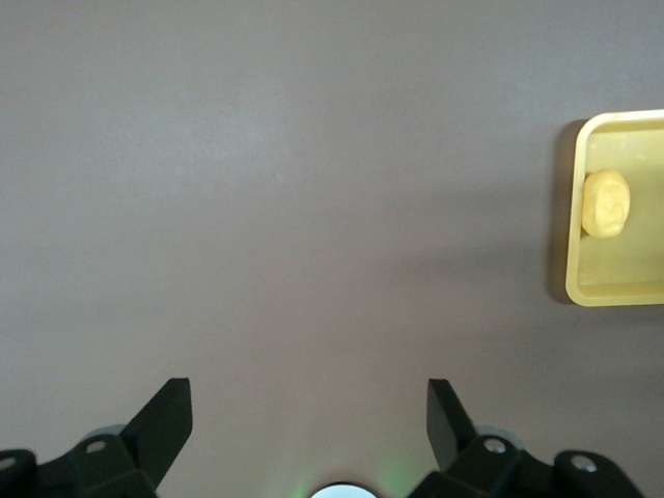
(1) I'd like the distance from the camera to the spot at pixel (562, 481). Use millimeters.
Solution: 95 mm from the camera.
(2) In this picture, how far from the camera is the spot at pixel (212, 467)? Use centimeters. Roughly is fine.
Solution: 69 cm.
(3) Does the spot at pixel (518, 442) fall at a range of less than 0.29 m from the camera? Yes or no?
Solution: no
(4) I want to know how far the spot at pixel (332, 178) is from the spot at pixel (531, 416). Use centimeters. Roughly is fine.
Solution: approx 49 cm
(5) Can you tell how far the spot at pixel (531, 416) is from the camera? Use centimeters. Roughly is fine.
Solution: It's roughly 64 cm from the lens.
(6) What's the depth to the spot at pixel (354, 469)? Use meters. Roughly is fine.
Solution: 0.68 m or so.
